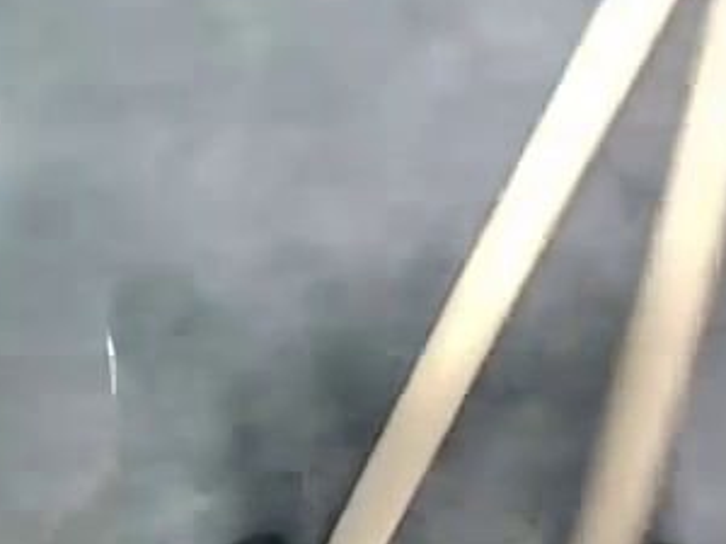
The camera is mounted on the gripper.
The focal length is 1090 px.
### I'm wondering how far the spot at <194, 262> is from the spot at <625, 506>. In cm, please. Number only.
5.1

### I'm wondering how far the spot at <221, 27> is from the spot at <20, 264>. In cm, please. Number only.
3.0

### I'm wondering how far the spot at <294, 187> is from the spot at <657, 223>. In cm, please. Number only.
3.4

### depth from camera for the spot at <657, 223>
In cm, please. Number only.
10.3

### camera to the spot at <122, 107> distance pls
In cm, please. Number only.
10.0

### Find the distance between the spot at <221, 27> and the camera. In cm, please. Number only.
9.8

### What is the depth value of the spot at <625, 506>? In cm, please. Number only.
11.3

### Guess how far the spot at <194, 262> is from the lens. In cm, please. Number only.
10.5

